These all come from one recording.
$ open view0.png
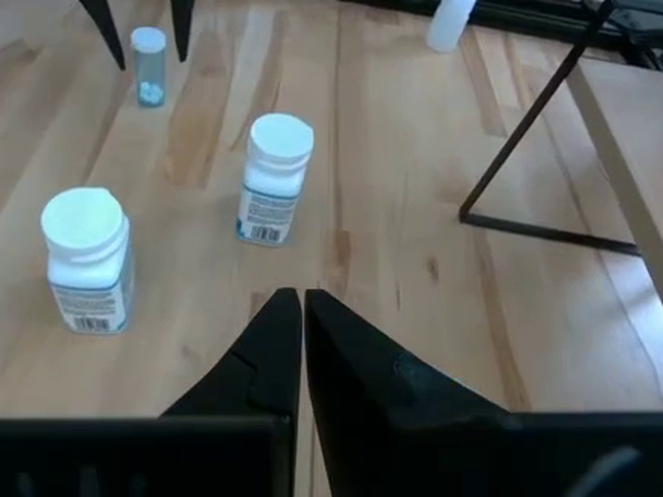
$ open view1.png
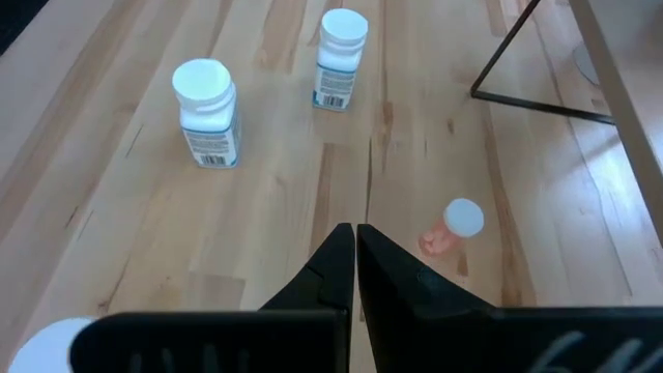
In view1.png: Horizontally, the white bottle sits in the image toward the left.
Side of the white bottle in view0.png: left.
